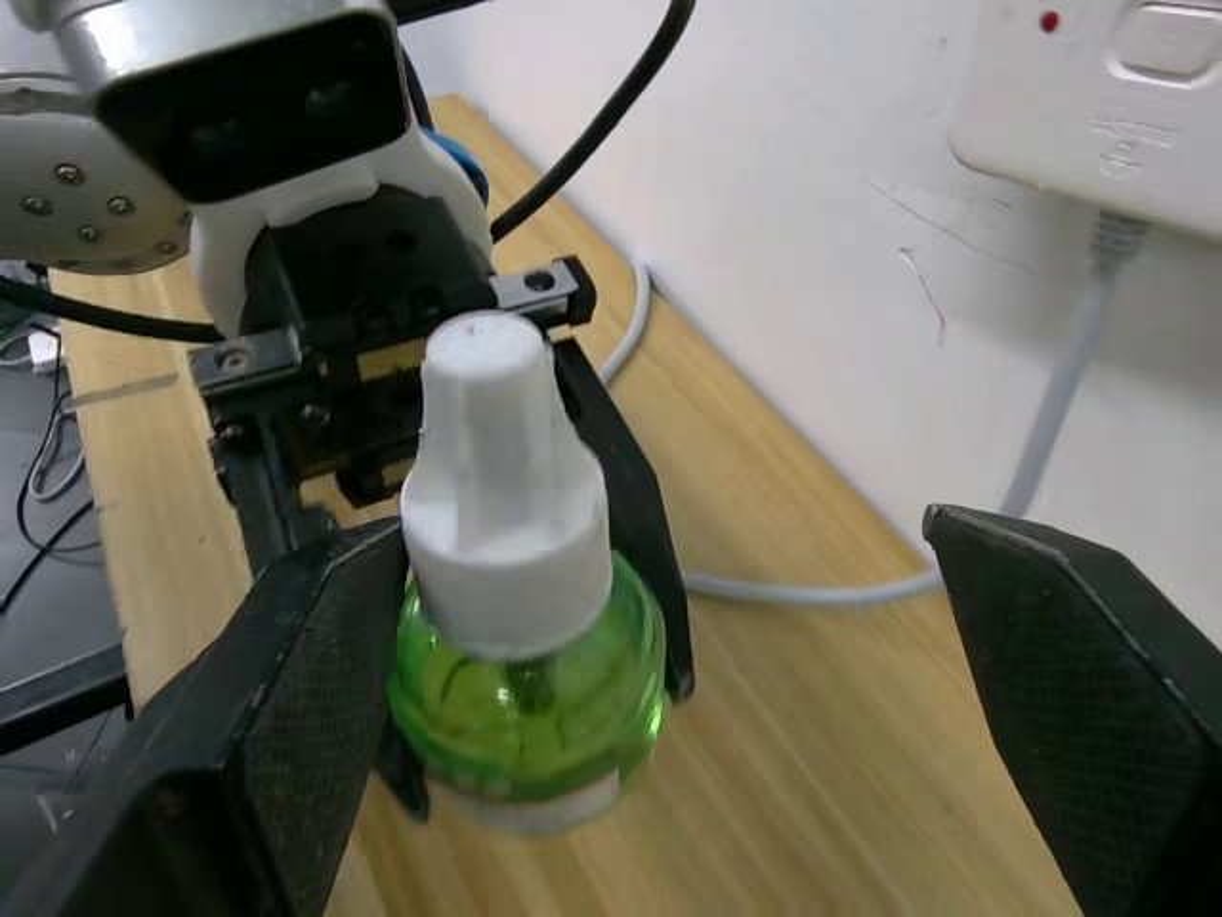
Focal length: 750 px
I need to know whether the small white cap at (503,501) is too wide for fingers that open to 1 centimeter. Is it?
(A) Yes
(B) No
A
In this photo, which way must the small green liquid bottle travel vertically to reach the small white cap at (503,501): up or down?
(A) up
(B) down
A
